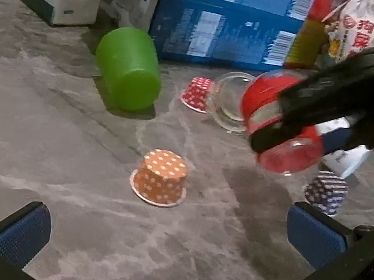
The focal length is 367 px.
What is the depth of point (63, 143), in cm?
32.0
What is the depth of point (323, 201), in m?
0.344
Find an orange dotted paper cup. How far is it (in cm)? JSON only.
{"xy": [161, 178], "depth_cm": 28.4}
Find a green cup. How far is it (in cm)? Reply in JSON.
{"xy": [129, 68], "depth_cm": 37.2}
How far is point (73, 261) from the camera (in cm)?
22.2
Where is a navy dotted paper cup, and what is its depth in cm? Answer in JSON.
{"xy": [328, 190], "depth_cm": 34.1}
